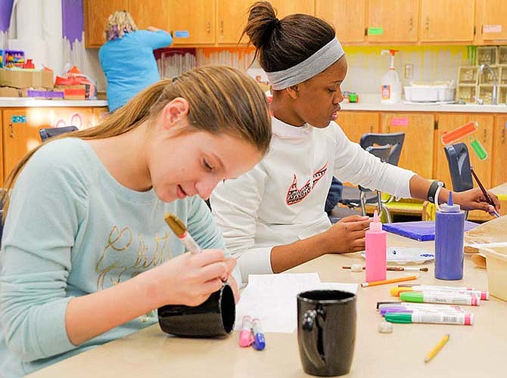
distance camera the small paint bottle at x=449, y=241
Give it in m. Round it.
Around 2.01 meters
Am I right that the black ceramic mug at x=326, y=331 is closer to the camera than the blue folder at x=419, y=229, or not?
Yes
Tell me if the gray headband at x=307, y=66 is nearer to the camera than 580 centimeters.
Yes
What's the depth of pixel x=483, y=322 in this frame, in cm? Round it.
Around 176 centimeters
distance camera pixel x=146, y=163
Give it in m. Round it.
Around 1.77 meters
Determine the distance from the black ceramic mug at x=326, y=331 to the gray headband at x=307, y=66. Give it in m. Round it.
Around 1.08 meters
